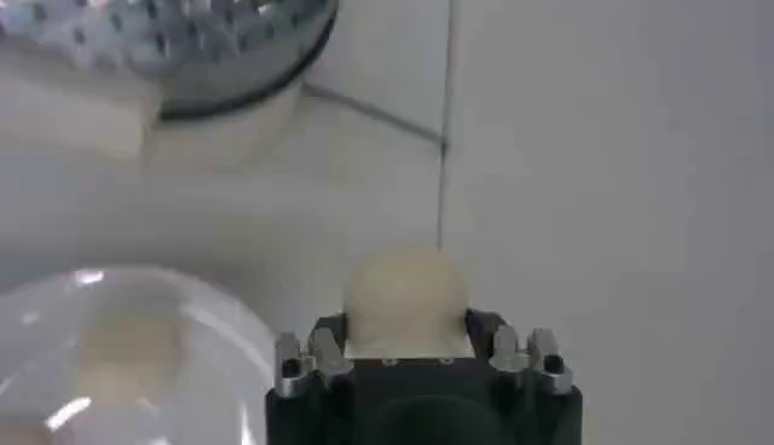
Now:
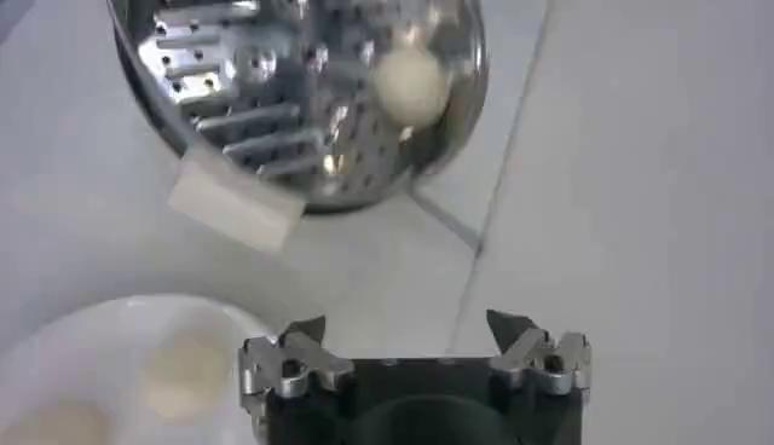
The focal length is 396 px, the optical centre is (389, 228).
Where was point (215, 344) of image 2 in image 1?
[157, 314]
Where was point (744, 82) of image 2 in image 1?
out of view
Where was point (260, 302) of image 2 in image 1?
[200, 258]
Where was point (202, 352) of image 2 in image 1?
[144, 327]
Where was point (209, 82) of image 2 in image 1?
out of view
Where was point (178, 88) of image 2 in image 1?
out of view
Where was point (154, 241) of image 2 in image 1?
[47, 218]
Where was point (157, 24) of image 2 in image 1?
out of view
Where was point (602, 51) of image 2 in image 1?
out of view
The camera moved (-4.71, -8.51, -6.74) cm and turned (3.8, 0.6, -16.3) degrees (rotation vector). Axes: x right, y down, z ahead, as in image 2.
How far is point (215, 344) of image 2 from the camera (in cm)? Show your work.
Match in image 1: (157, 314)
Lens distortion: small
Without the rotation = (157, 314) rotated by (-3.8, -0.6, 16.3) degrees = (130, 271)
Shift in x = 130 - 215 = -85 px
Pixels from centre = 130 - 389 = -259 px
Depth = (focal length * move right - pixels from centre * move ahead) / shift = (396 * (-4.71) - (-259) * (-6.74)) / (-85) = (-1865.16 - 1745.66) / (-85) = -3610.82 / (-85) = 42.5 cm
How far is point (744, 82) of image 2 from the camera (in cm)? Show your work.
Match in image 1: out of view, so can't triangulate
Depth: about 37.3 cm
